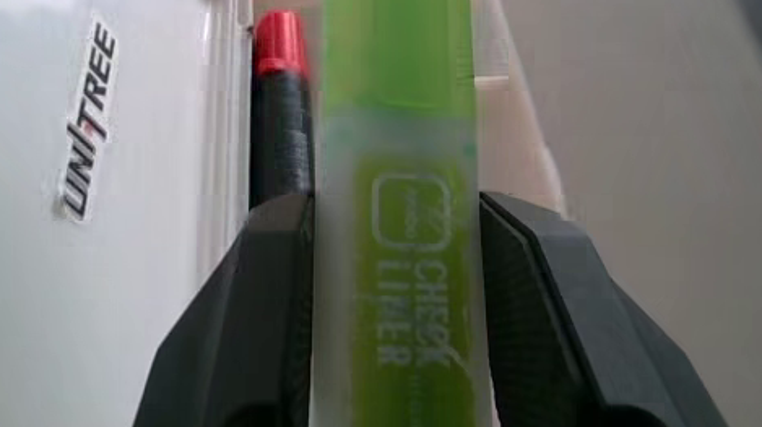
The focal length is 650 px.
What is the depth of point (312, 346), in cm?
8.2
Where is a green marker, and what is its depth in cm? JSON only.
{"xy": [400, 268], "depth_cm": 8.2}
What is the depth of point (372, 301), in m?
0.081
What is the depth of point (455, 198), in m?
0.087
